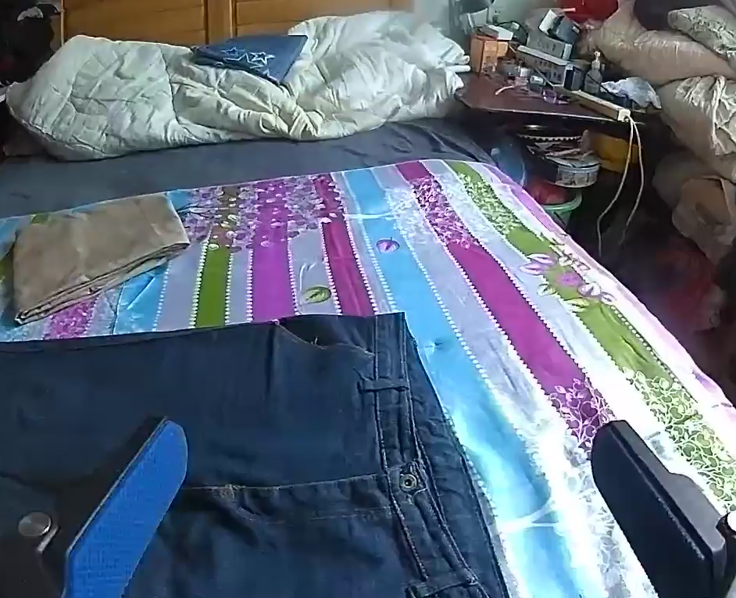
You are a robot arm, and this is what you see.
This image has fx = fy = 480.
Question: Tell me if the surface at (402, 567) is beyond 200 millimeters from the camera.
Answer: yes

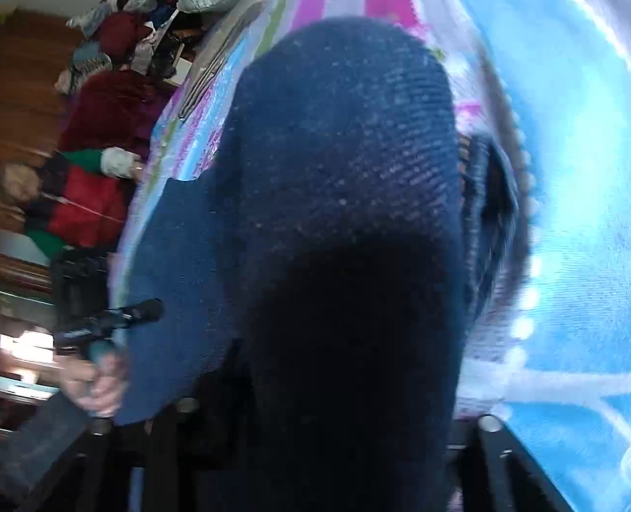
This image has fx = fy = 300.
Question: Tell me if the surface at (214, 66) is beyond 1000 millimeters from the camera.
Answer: no

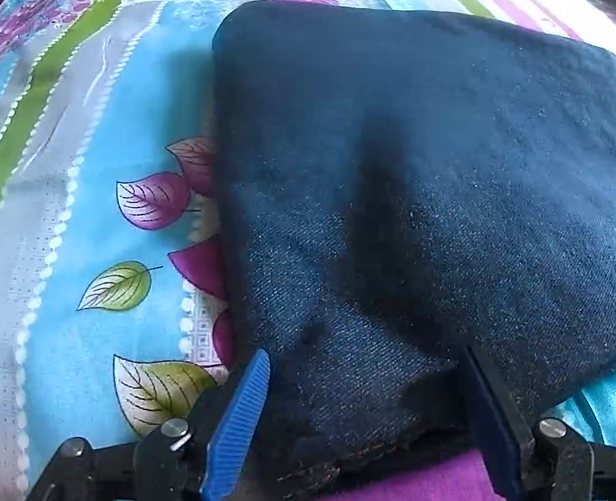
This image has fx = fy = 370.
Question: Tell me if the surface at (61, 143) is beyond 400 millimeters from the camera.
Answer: no

